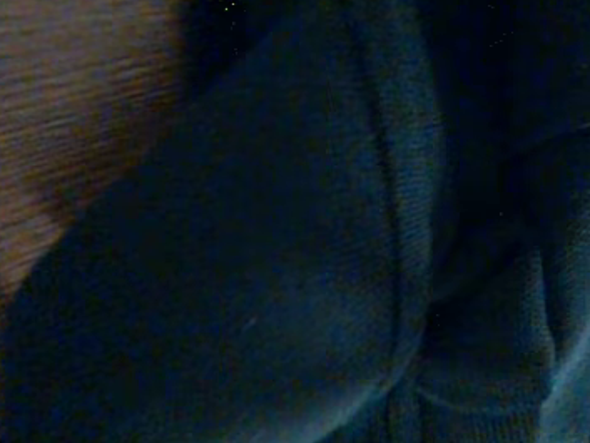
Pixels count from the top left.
Q1. Looking at this photo, what's the depth of the spot at 396,261 in centimetres?
A1. 7.7cm

Q2. Please give distance of the spot at 396,261 from the spot at 241,271. I need it in centimetres.
A2. 2.2cm

Q3. Is the spot at 52,264 in excess of 10cm from the lens? (yes/no)
A3. no

Q4. What's the distance between the spot at 20,102 and the spot at 579,146 in centimetres?
A4. 8.5cm

Q5. What is the depth value of the spot at 579,146 in centimetres?
A5. 8.4cm

